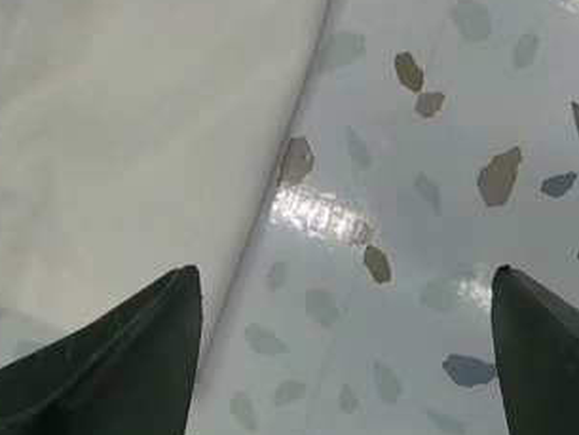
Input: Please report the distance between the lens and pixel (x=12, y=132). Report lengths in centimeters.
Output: around 31.6 cm
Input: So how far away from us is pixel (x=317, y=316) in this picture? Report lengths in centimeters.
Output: around 27.2 cm
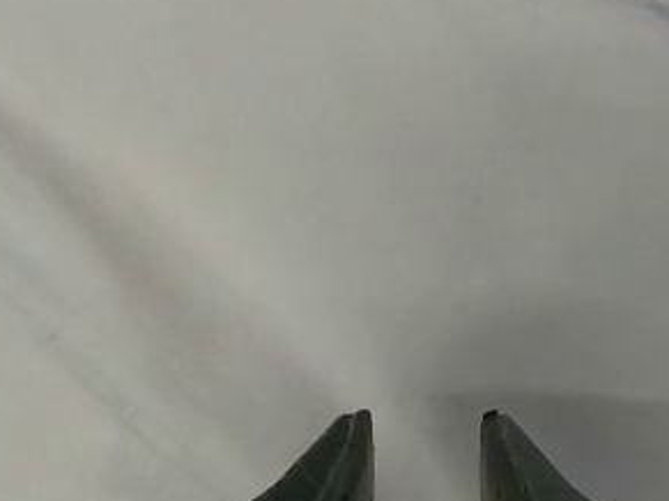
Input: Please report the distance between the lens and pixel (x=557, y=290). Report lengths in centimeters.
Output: around 16.1 cm
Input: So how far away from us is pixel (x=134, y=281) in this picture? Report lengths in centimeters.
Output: around 19.8 cm
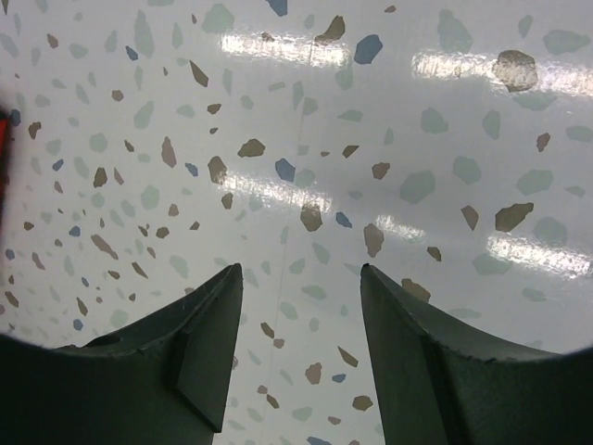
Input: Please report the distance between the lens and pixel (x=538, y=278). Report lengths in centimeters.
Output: around 19.2 cm
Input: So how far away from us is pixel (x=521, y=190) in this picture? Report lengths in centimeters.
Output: around 18.2 cm
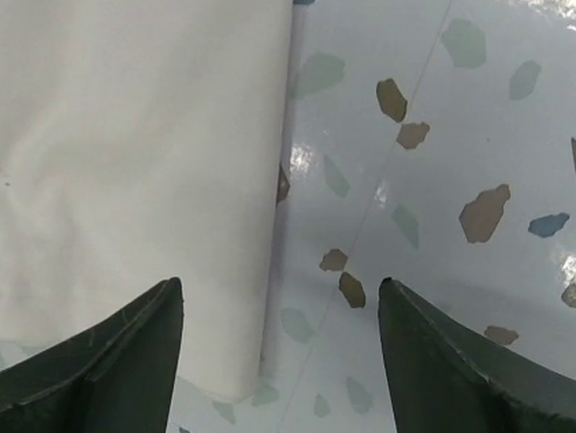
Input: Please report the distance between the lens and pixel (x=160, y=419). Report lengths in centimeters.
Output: around 12.2 cm
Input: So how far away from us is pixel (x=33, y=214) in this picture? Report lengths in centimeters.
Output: around 23.2 cm
